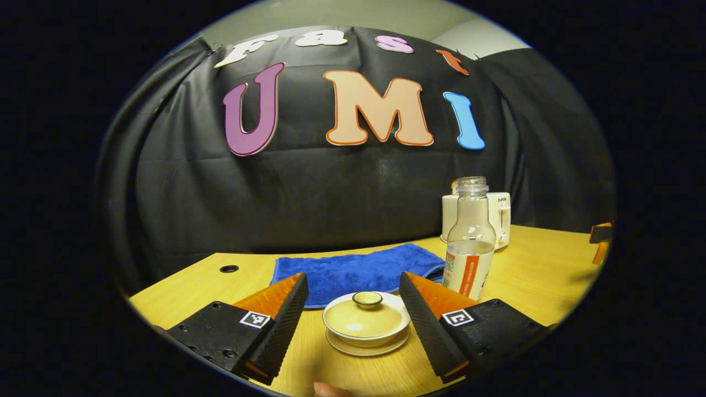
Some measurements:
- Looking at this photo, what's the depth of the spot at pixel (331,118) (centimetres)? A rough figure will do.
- 43 cm.
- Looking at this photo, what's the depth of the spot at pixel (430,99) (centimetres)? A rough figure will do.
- 48 cm.
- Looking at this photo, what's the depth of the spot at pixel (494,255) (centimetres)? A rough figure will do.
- 30 cm.
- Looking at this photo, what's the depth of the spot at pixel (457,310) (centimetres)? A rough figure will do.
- 7 cm.
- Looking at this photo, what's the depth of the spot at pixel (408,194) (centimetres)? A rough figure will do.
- 50 cm.
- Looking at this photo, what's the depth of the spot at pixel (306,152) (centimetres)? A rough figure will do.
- 44 cm.
